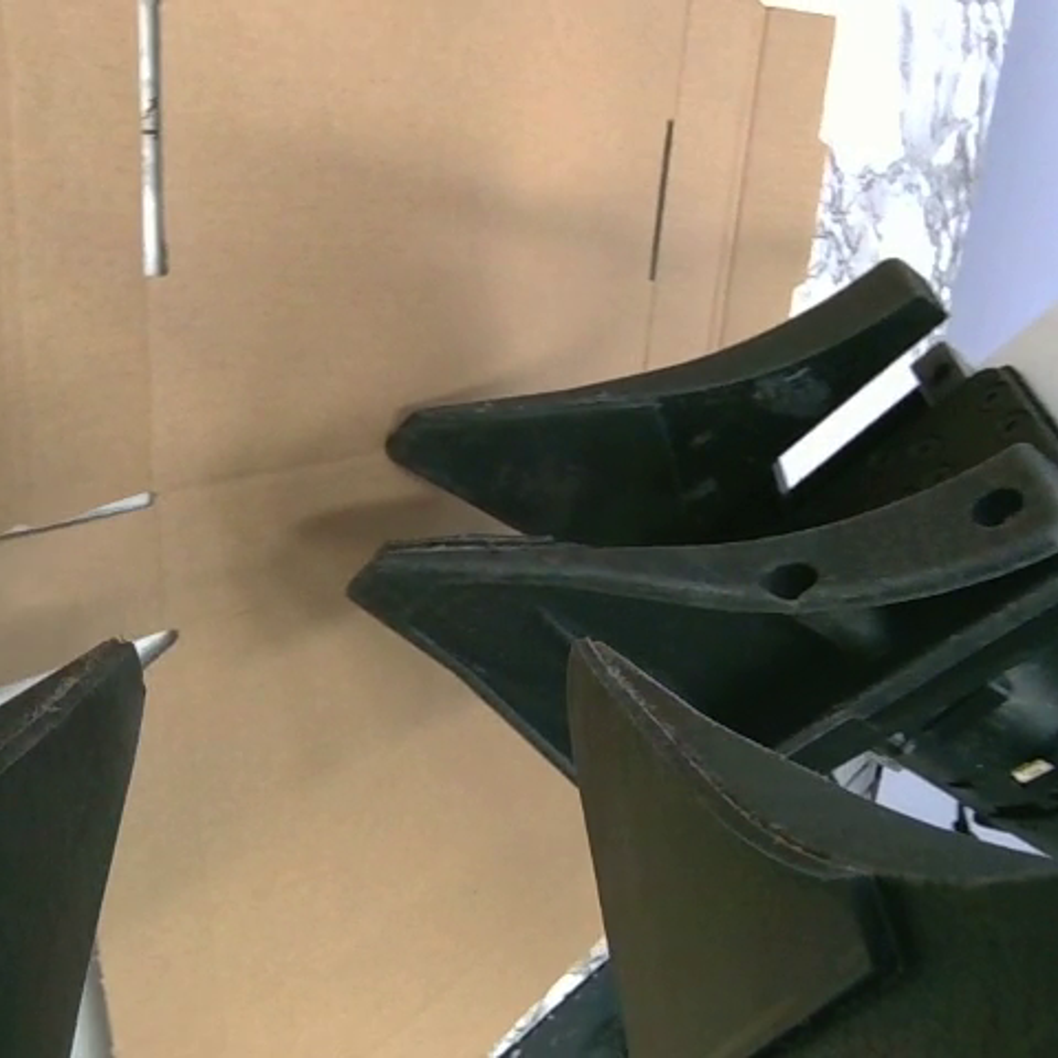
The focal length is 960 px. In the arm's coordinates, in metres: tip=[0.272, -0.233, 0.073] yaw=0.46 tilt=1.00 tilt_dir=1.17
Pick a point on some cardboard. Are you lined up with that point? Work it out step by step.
Cardboard: pixel (430, 254)
Going straight down, the gripper lands at: (127, 582)
Offset right in the picture ≈ 0.089 m
Offset up in the picture ≈ 0.061 m
Picture right, in the arm's axes = (cos(yaw), sin(yaw)) = (cos(0.46), sin(0.46)) = (0.896, 0.444)
Picture up, in the arm's axes = (-sin(yaw), cos(yaw)) = (-0.444, 0.896)
Move = offset right × picture right + offset up × picture up = 0.089 × (0.896, 0.444) + 0.061 × (-0.444, 0.896) = (0.053, 0.094) m
New position = tip + move = (0.272, -0.233) + (0.053, 0.094) = (0.325, -0.139) m
Length of the move = √(0.053² + 0.094²) = 0.108 m
Lined up (within 0.02 m)? 0.108 ≥ 0.02, so no
